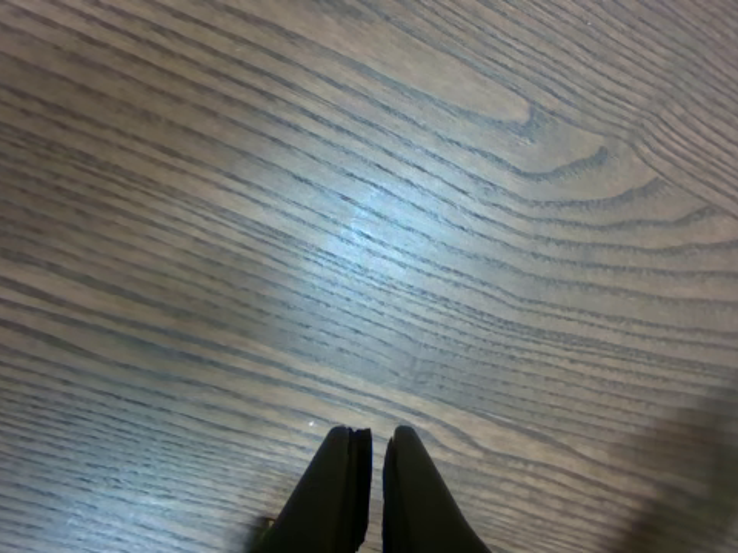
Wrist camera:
Please tell me the depth of the spot at pixel (x=159, y=80) as seen from the camera. [centimetres]
15.9 cm
Estimate depth: the spot at pixel (x=108, y=60). [centimetres]
15.5 cm
Find the distance between the spot at pixel (x=255, y=183) and the camera. [centimetres]
17.1 cm
